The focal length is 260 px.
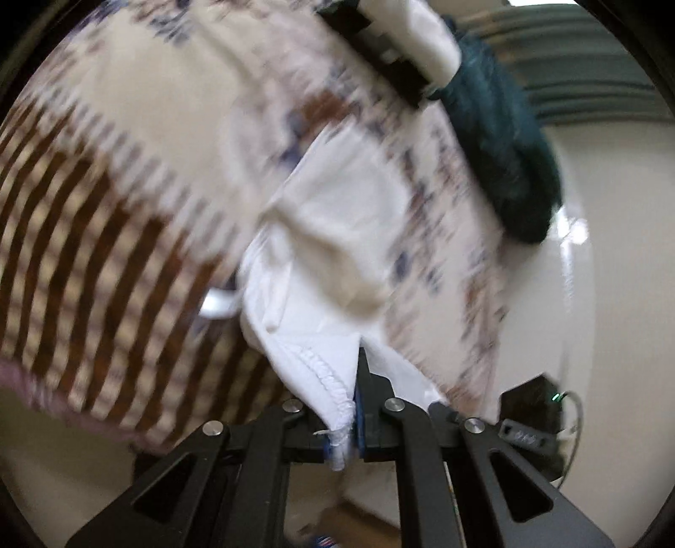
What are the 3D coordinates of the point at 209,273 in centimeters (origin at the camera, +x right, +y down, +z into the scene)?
(-12.0, -1.1, 21.0)

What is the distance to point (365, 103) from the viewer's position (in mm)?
375

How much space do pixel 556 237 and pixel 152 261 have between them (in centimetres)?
145.5

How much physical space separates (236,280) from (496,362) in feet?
3.574

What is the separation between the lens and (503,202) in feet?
2.638

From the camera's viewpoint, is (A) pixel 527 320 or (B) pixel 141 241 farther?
(A) pixel 527 320

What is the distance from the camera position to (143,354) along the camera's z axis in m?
0.162

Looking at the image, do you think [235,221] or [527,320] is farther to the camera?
[527,320]

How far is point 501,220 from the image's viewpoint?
90.7cm

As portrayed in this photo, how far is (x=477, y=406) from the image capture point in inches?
30.06

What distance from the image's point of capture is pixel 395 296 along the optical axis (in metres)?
0.405

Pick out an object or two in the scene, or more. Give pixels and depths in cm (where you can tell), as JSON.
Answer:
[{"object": "bed cover", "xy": [106, 190]}, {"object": "white garment", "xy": [333, 253], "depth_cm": 26.9}]

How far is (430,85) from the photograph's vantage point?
1.279ft

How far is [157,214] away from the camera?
0.175m

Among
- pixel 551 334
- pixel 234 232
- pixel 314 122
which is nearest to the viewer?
pixel 234 232

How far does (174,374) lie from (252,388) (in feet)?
0.266

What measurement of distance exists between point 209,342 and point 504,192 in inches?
37.21

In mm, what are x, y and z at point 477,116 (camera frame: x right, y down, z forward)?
(424, -527, 592)
